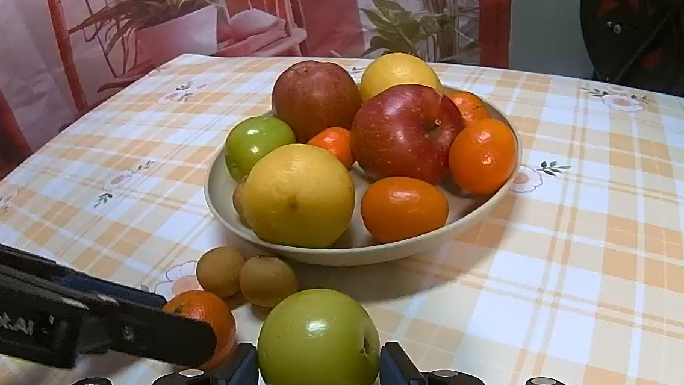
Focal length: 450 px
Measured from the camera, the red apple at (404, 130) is two hundred twenty-three millimetres away.
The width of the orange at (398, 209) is forty-two millimetres.
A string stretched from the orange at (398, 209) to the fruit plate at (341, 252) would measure thirty-five millimetres.
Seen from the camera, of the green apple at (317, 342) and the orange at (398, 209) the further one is the orange.
